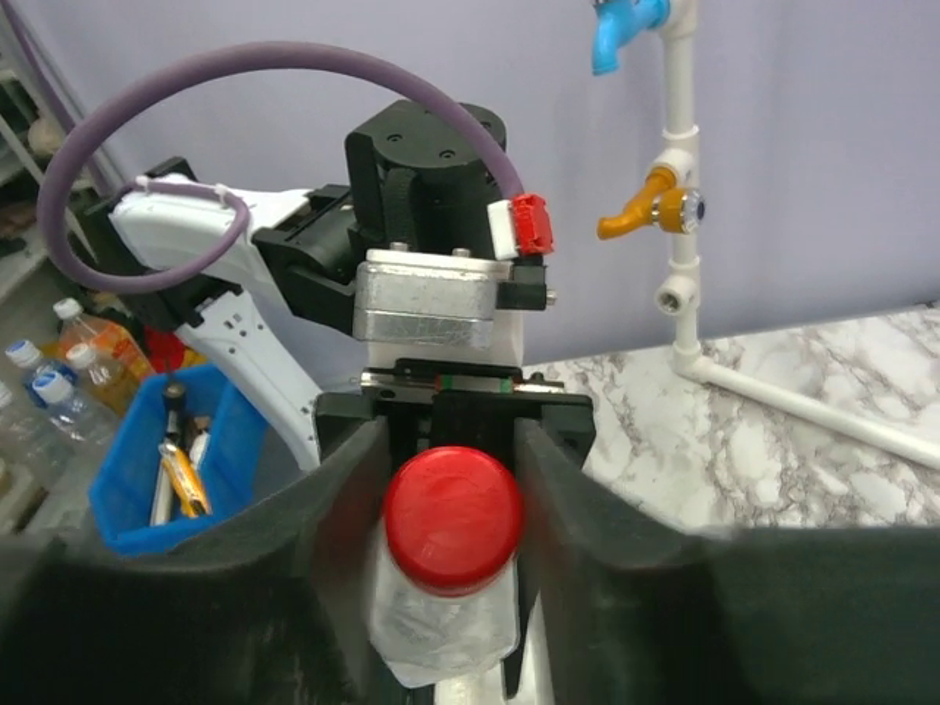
I need to know whether the cap seen at 451,513 is less than 2 inches from the hand's fingertips.
Yes.
